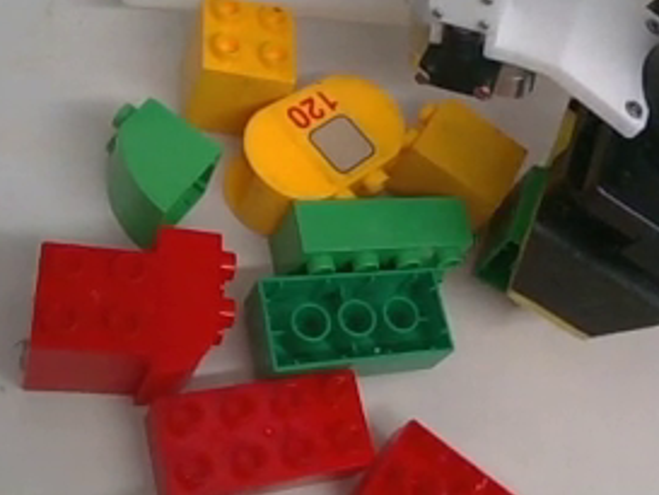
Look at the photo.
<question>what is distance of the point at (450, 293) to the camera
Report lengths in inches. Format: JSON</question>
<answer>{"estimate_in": 14.1}</answer>
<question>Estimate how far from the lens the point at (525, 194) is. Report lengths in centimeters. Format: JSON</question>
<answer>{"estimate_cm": 33.9}</answer>
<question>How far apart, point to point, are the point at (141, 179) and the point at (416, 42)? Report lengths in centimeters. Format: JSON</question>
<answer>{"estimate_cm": 9.4}</answer>
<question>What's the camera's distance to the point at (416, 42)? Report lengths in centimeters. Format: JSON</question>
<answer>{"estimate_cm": 29.1}</answer>
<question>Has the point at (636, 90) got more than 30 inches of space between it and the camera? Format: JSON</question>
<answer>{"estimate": false}</answer>
